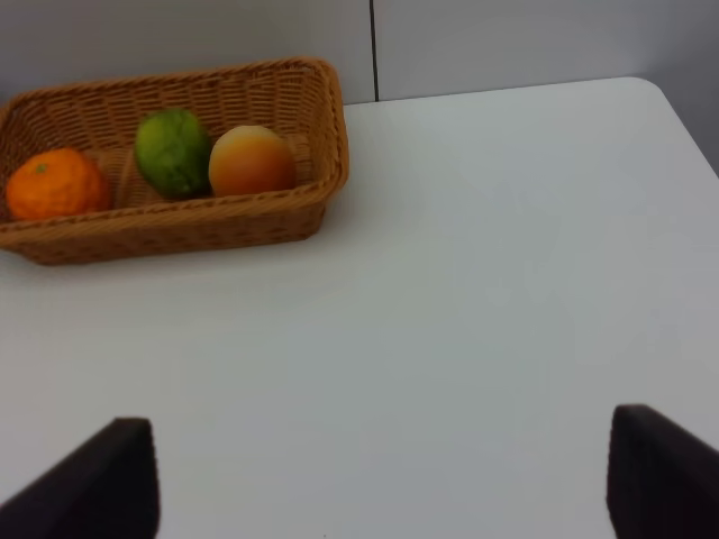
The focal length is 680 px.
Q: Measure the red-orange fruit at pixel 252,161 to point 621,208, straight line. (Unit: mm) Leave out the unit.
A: 298
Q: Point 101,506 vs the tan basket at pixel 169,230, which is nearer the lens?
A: point 101,506
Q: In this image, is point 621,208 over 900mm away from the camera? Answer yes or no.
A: No
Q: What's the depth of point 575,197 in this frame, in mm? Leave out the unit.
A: 571
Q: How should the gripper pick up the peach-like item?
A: Gently, from above, around its sides
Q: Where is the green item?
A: It is inside the wicker basket, between the two orange-coloured round items.
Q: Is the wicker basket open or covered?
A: The basket is open at the top.
